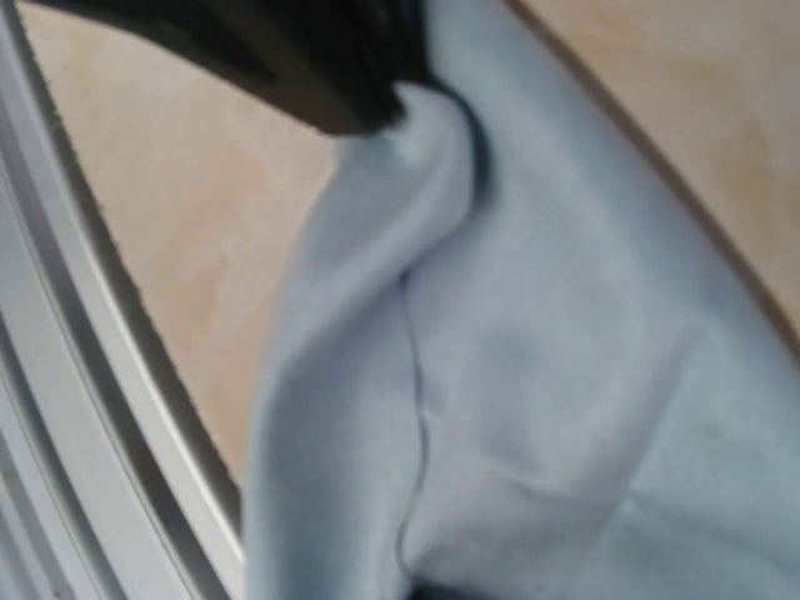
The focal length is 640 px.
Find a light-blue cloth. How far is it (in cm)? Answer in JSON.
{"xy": [529, 394], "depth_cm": 8.4}
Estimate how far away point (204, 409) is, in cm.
11.7
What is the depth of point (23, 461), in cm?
14.2
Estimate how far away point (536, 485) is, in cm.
8.3
